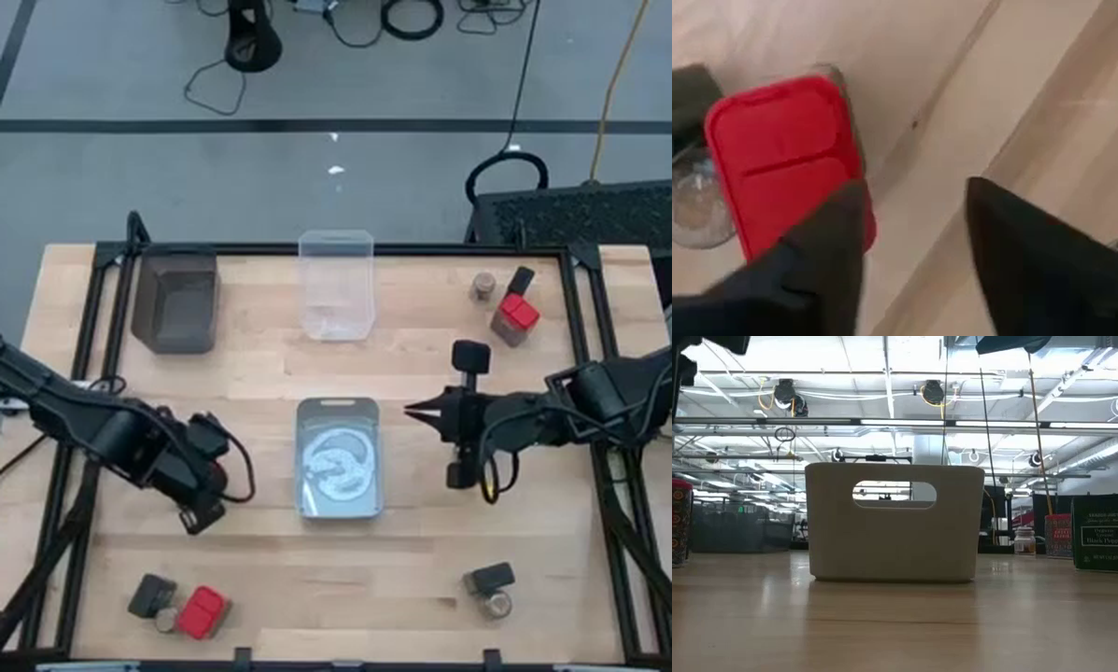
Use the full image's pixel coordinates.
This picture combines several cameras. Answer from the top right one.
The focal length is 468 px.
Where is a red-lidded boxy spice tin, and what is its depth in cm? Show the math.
Pixel: (786, 156)
Edge pixels: (721, 185), (855, 140)
Apparent size = √((855 − 721)² + (185 − 140)²) = 141 px
Actual size ≈ 4.7 cm
Depth = focal length × actual size / apparent size = 468 × 4.7 / 141 = 15.6 cm
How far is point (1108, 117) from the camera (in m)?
0.241
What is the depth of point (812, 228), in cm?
7.7
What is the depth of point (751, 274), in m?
0.062
